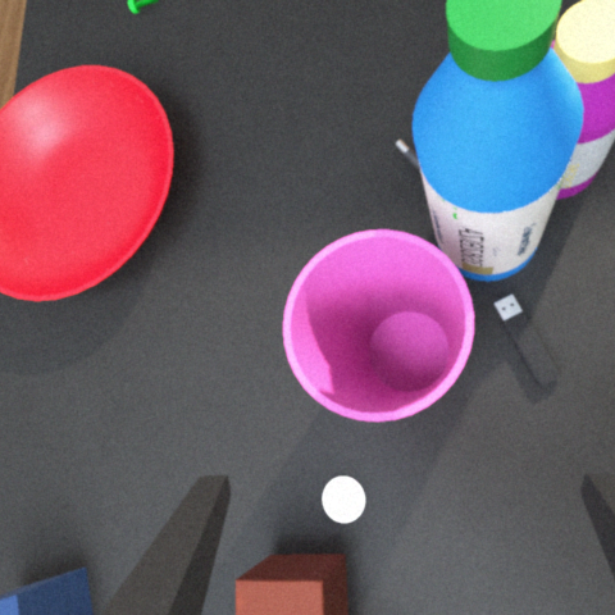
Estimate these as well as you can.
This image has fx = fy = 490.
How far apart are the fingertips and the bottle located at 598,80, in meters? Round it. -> My estimate: 0.19 m.
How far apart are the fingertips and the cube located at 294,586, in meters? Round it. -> My estimate: 0.15 m.
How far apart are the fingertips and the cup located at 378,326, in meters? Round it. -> My estimate: 0.18 m.
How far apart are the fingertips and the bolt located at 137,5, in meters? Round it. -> My estimate: 0.44 m.
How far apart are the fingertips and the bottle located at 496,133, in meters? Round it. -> My estimate: 0.11 m.
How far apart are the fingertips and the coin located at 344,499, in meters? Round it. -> My estimate: 0.17 m.
